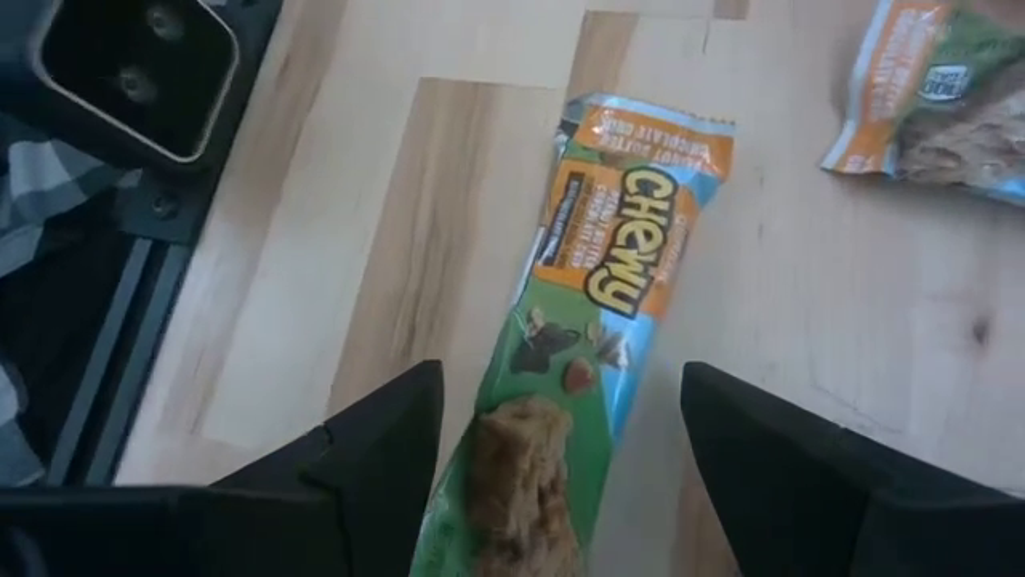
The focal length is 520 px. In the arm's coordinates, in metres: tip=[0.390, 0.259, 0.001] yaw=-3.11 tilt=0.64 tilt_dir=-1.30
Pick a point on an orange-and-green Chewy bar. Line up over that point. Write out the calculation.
Orange-and-green Chewy bar: at (606, 289)
Where the gripper would land: (564, 381)
Error right in the image ≈ 0.010 m
Error up in the image ≈ 0.019 m
Image right, in the arm's axes = (cos(yaw), sin(yaw)) = (cos(-3.11), sin(-3.11)) = (-1.000, -0.032)
Image up, in the arm's axes = (-sin(yaw), cos(yaw)) = (0.032, -1.000)
Move = error right · image right + error up · image up = 0.010 · (-1.000, -0.032) + 0.019 · (0.032, -1.000) = (-0.009, -0.019) m
Target = tip + move = (0.390, 0.259) + (-0.009, -0.019) = (0.381, 0.240) m
Length of the move = √((-0.009)² + (-0.019)²) = 0.021 m
Lined up to begin with (within 0.02 m)? 0.021 ≥ 0.02, so no
